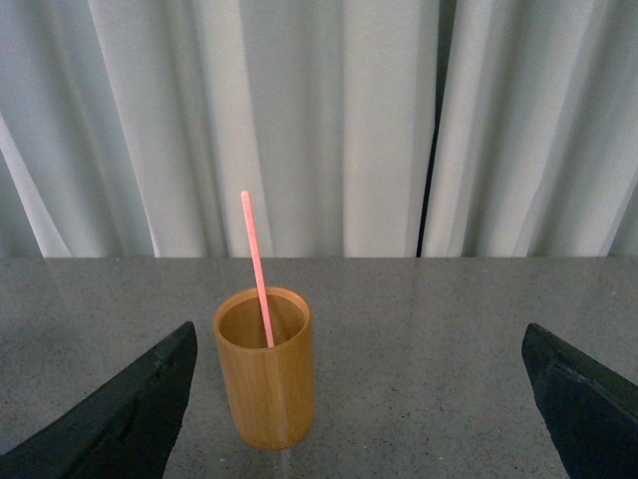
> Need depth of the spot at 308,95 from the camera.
About 0.541 m.
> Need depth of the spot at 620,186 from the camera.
About 0.582 m.
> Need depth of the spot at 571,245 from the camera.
About 0.667 m.
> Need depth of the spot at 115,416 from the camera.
About 0.069 m.
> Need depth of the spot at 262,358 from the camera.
About 0.300 m.
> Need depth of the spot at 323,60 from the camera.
About 0.528 m.
